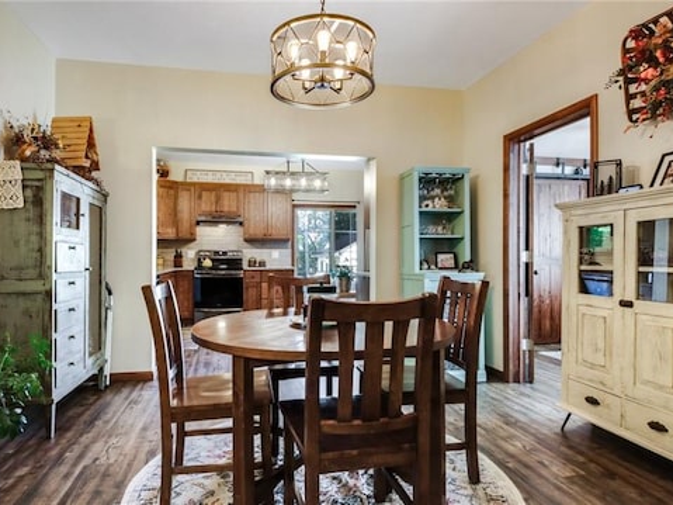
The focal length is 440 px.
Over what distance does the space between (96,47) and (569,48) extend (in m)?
3.51

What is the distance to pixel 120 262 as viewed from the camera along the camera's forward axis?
12.1 feet

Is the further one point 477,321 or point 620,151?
point 620,151

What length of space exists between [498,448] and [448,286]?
3.22ft

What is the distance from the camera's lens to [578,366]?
104 inches

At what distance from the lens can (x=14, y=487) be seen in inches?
77.8

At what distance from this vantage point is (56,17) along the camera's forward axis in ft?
9.70

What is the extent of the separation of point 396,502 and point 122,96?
364 centimetres

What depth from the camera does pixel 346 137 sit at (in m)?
4.12

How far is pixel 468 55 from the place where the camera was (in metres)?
3.63

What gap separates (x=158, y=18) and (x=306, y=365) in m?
2.80

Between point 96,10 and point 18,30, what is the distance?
1.98 ft

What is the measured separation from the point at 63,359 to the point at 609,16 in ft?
13.1

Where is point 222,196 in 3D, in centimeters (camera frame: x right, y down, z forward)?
(-182, -89, 690)

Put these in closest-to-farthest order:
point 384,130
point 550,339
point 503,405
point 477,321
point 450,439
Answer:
point 477,321
point 450,439
point 503,405
point 384,130
point 550,339

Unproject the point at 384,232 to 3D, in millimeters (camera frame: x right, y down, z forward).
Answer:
(449, -188, 4220)

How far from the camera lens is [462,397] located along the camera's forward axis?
2064mm

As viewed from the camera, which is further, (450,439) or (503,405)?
(503,405)

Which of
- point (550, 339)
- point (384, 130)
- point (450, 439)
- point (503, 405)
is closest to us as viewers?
point (450, 439)

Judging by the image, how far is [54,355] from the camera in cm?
251

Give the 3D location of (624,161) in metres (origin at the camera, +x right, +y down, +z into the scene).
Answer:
(1.72, -0.55, 2.72)

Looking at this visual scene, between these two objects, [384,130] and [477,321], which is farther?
[384,130]

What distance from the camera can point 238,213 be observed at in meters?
6.97
